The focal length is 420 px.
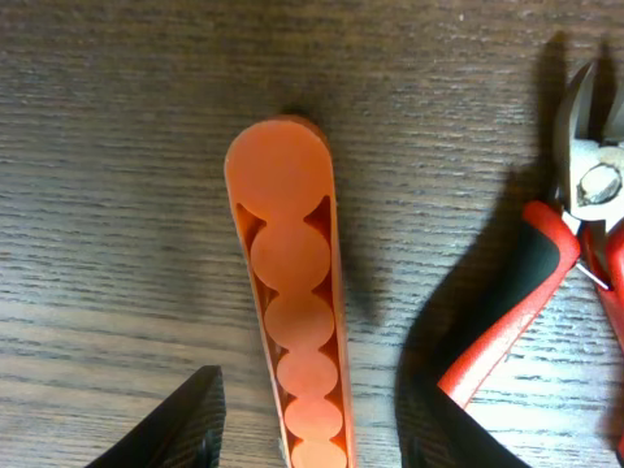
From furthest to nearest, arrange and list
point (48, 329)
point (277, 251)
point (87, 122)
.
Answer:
point (48, 329), point (87, 122), point (277, 251)

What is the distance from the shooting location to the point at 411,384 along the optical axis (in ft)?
0.273

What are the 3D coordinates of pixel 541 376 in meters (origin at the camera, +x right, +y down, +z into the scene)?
(0.061, 0.038, 0.113)

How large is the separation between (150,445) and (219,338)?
0.053 meters

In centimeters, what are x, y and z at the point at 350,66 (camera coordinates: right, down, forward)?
(0.8, -3.5, 8.7)

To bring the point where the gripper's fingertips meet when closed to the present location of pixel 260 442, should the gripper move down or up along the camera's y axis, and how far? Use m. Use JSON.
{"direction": "down", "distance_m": 0.028}

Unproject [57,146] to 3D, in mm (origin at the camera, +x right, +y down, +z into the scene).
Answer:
(-59, -20, 96)

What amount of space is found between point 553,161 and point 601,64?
0.068 feet

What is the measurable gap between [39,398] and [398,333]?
0.107m

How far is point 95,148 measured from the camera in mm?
96

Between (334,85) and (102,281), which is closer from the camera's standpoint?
(334,85)

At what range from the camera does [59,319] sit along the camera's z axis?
11.3 centimetres

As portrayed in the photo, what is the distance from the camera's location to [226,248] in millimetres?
103

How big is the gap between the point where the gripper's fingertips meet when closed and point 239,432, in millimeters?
43

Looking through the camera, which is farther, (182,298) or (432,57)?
(182,298)

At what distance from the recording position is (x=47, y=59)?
0.089 metres

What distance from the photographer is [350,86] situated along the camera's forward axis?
88 millimetres

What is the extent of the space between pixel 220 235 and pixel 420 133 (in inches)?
2.04

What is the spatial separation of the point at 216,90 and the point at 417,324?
0.074m

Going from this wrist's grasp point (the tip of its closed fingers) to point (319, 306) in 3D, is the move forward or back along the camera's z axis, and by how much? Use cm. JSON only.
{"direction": "back", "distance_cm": 1.7}

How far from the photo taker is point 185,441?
0.068 meters

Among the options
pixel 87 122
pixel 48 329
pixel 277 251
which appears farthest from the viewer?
pixel 48 329

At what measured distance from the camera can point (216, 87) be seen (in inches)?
3.52

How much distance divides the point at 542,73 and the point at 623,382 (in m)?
0.085

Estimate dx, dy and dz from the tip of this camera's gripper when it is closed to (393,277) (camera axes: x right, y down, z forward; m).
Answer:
(0.022, -0.024, 0.009)

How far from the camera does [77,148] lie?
9.6 cm
